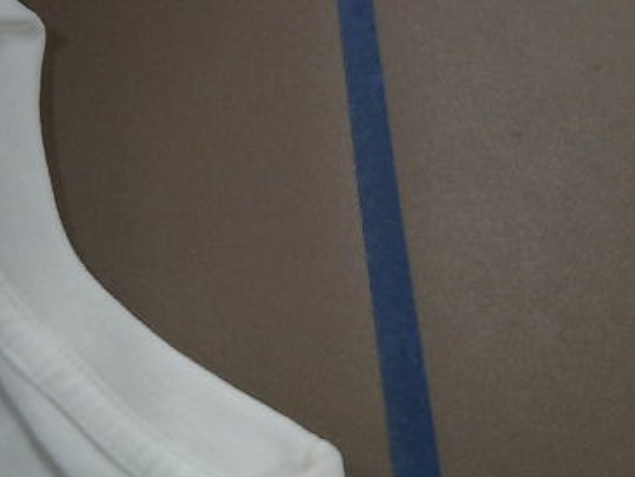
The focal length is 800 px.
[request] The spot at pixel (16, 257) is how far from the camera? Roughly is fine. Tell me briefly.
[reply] Around 21 cm.
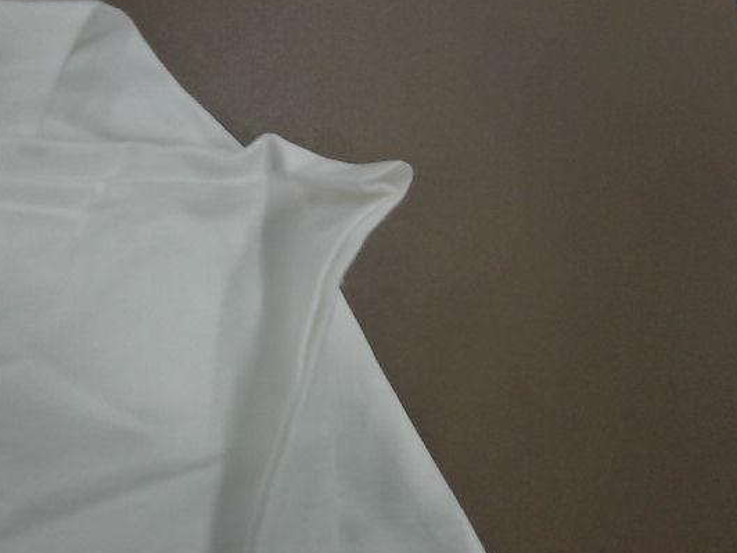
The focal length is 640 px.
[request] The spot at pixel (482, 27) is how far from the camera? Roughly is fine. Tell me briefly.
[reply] Around 27 cm.
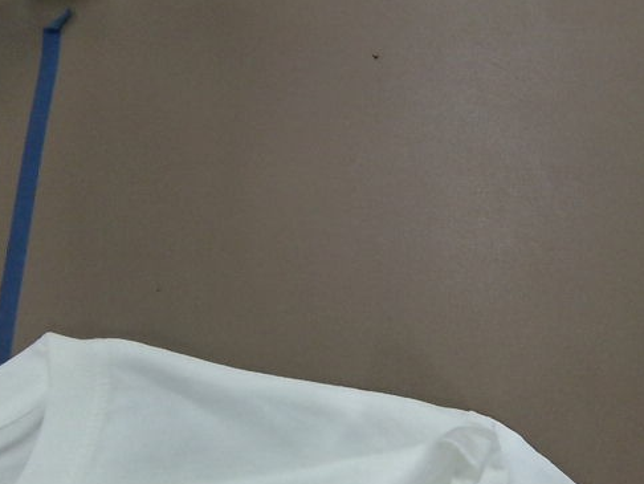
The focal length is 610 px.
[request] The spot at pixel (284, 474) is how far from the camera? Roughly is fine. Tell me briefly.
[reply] Around 28 cm.
